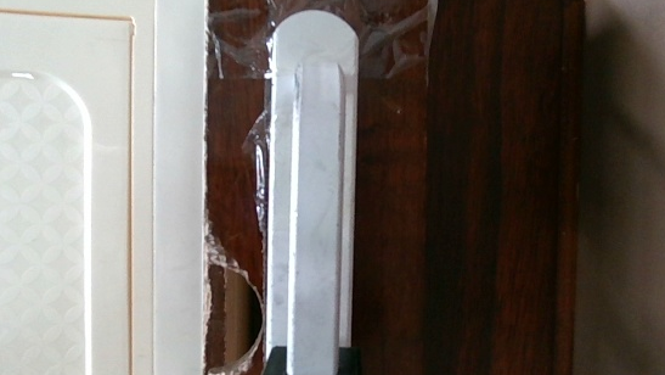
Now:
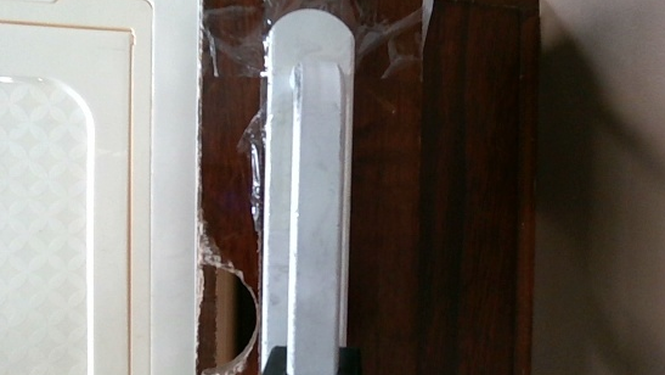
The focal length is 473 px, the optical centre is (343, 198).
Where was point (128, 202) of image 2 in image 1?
[128, 209]
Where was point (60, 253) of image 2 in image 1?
[55, 265]
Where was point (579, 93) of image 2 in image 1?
[634, 86]
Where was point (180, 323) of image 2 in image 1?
[186, 341]
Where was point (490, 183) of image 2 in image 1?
[528, 187]
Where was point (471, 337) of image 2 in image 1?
[505, 358]
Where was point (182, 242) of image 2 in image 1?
[188, 252]
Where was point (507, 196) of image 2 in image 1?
[547, 202]
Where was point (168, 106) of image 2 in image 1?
[172, 103]
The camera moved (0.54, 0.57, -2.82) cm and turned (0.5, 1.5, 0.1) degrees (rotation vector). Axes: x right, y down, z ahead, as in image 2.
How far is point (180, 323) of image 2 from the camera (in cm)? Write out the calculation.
In image 1: (186, 341)
Lens distortion: small
Without the rotation = (186, 341) rotated by (-0.5, -1.5, -0.1) degrees = (172, 347)
Disparity in y = 347 - 323 = 24 px
Pixels from centre = 347 - 198 = 149 px
Depth = (focal length * move down - pixels from centre * move ahead) / disparity = (473 * 0.57 - 149 * (-2.82)) / 24 = (269.61 - (-420.18)) / 24 = 689.79 / 24 = 28.7 cm
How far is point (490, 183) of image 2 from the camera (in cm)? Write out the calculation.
In image 1: (528, 187)
Lens distortion: small
Without the rotation = (528, 187) rotated by (-0.5, -1.5, -0.1) degrees = (514, 191)
Disparity in x = 514 - 490 = 24 px
Pixels from centre = 514 - 343 = 171 px
Depth = (focal length * move right - pixels from centre * move ahead) / disparity = (473 * 0.54 - 171 * (-2.82)) / 24 = (255.42 - (-482.22)) / 24 = 737.64 / 24 = 30.7 cm
